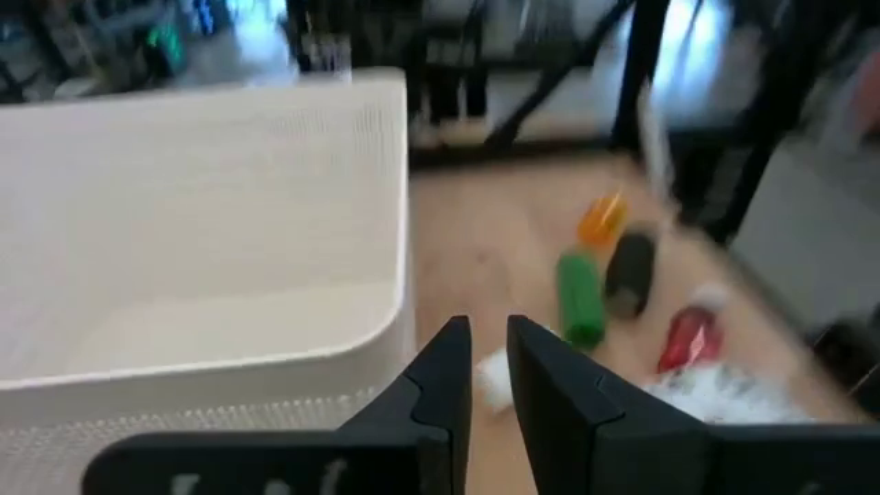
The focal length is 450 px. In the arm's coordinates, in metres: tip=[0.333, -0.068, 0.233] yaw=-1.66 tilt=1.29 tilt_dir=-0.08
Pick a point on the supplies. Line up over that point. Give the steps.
Supplies: pixel (579, 294)
Where the gripper would land: below the image
Error right in the image ≈ 0.101 m
Error up in the image ≈ 0.222 m
Image right, in the arm's axes = (cos(yaw), sin(yaw)) = (cos(-1.66), sin(-1.66)) = (-0.089, -0.996)
Image up, in the arm's axes = (-sin(yaw), cos(yaw)) = (0.996, -0.089)
Move = error right · image right + error up · image up = 0.101 · (-0.089, -0.996) + 0.222 · (0.996, -0.089) = (0.212, -0.120) m
Goal = tip + move = (0.333, -0.068) + (0.212, -0.120) = (0.545, -0.188) m
Length of the move = √(0.212² + (-0.120)²) = 0.244 m
Lined up before the move (within 0.02 m)? 0.244 ≥ 0.02, so no
